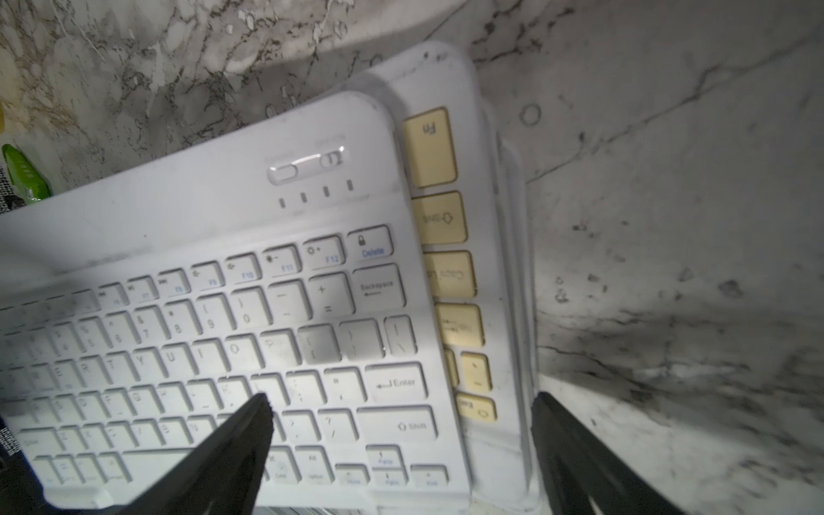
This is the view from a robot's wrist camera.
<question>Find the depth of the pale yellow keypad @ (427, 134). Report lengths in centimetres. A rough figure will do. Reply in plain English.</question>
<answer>The distance between the lens and the pale yellow keypad @ (427, 134) is 8 centimeters.</answer>
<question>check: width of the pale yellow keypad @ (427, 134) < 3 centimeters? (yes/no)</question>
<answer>yes</answer>
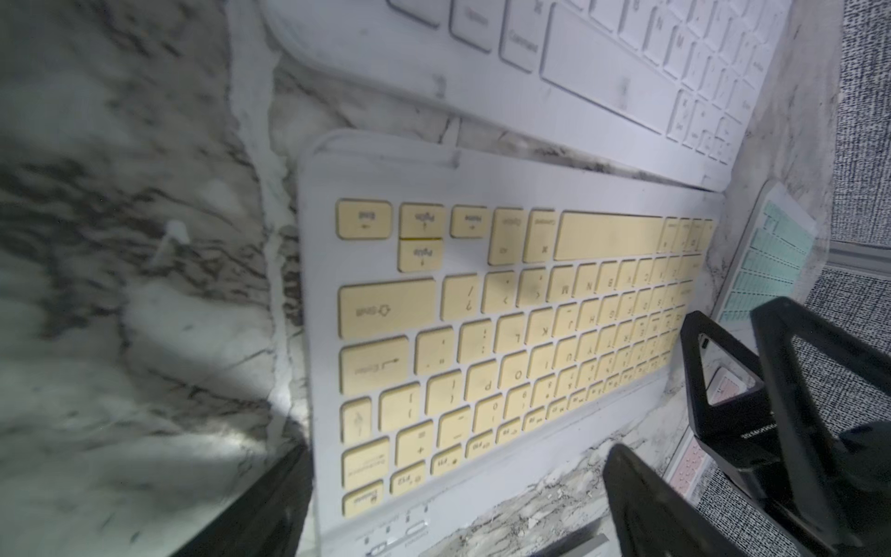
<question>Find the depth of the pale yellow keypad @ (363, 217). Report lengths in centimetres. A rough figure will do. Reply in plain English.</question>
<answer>The distance between the lens and the pale yellow keypad @ (363, 217) is 8 centimeters.</answer>
